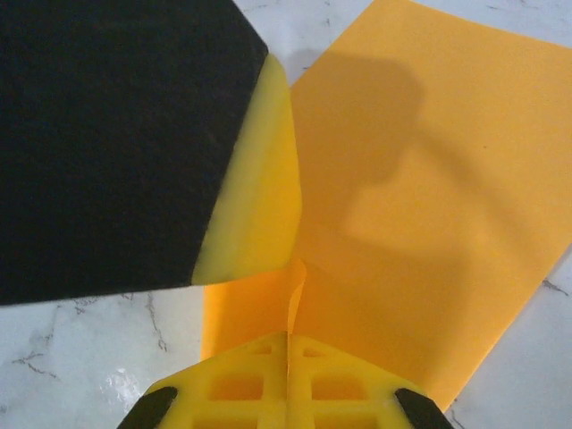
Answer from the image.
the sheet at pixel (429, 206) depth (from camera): 10.3 cm
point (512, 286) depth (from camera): 9.0 cm
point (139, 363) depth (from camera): 10.5 cm
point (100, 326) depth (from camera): 11.2 cm
